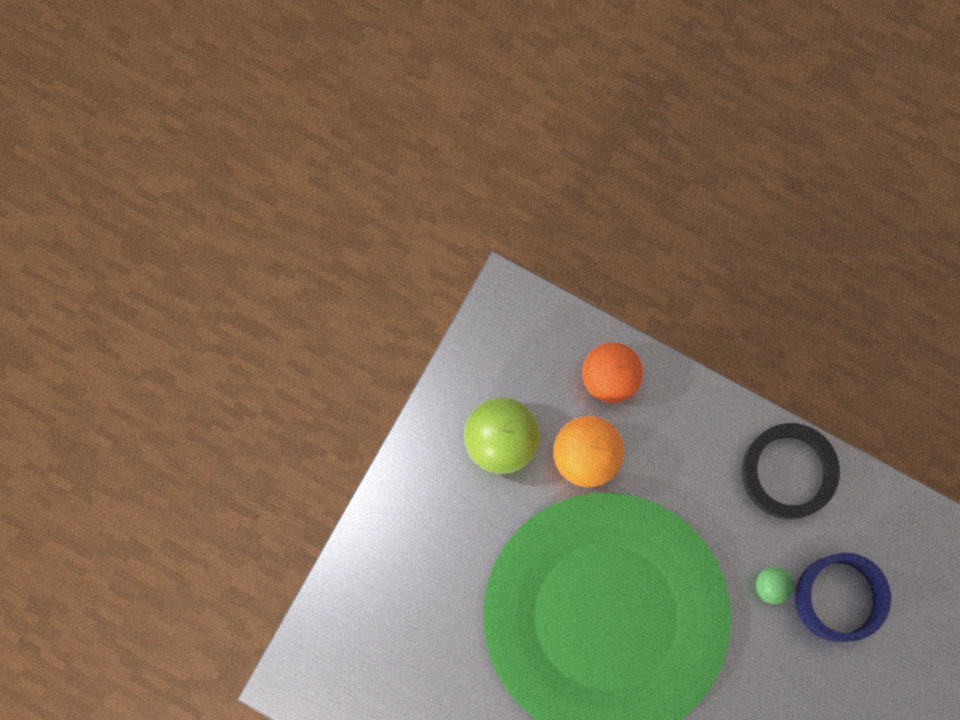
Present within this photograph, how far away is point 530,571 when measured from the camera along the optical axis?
1859 mm

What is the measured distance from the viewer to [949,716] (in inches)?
72.62

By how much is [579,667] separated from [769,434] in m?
0.33

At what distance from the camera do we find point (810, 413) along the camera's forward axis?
265.1 cm

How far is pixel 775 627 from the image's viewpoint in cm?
186.0

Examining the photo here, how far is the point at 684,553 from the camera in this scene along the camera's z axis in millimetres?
1861

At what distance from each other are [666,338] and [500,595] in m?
0.91

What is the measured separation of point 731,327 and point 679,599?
2.915 ft

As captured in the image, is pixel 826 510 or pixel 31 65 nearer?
pixel 826 510

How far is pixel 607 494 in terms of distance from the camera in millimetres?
1868

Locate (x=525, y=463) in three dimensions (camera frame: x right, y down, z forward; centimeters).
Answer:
(4.9, 11.1, 184.4)

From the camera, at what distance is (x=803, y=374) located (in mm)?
2662

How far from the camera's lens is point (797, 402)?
104.48 inches

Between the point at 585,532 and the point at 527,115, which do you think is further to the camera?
the point at 527,115

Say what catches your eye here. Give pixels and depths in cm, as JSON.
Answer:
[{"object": "ball", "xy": [774, 585], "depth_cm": 182.8}]

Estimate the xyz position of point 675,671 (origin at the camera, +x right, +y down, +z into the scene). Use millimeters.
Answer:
(209, 332, 1842)

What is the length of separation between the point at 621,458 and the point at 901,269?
1.02 metres
